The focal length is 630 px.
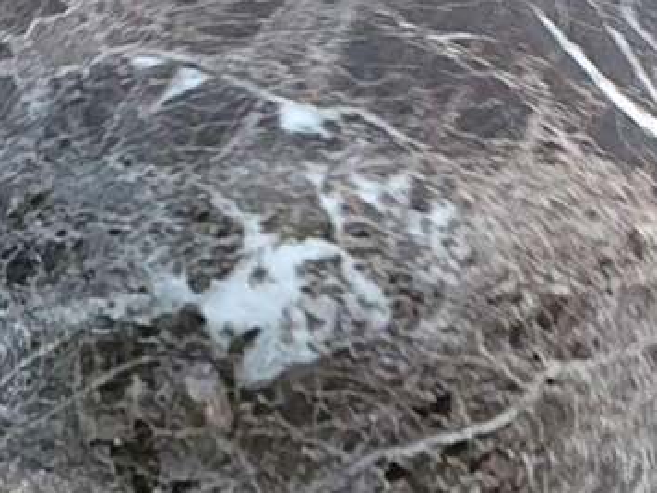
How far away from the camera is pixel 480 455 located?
0.114 m

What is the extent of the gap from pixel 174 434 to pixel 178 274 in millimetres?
28

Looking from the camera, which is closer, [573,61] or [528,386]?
[528,386]

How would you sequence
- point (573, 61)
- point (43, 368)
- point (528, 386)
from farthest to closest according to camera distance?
point (573, 61), point (528, 386), point (43, 368)

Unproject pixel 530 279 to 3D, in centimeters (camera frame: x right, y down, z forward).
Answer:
(4.1, 0.6, 12.5)

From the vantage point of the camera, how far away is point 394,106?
0.410 feet

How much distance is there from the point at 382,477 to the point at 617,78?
109mm

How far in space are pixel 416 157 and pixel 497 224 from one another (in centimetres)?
2.1

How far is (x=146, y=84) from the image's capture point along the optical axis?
11.3 centimetres

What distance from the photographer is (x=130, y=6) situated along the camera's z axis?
116 millimetres

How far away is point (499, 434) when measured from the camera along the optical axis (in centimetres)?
11.6

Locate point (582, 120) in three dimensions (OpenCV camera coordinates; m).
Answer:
(0.059, -0.029, 0.137)

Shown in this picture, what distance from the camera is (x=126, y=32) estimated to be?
0.115 metres

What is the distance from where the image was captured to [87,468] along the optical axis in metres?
0.096

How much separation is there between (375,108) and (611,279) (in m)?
0.063

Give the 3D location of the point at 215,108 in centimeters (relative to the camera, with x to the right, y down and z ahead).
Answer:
(-2.1, -2.6, 11.6)

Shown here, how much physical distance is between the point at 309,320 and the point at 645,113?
100 millimetres

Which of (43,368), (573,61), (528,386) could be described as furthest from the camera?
(573,61)

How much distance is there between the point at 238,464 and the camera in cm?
10.3

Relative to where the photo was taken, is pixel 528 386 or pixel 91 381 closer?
pixel 91 381

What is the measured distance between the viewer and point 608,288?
12.9 cm

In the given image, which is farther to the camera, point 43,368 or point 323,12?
point 323,12
